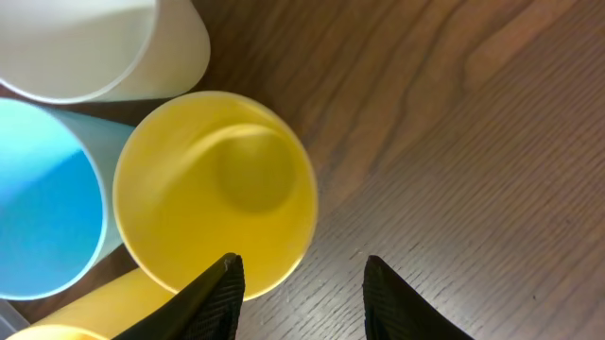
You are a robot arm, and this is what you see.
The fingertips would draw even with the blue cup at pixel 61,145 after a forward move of 73 millimetres.
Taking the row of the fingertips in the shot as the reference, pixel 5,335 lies below it.
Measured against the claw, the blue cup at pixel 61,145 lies left.
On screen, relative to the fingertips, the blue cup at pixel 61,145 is higher.
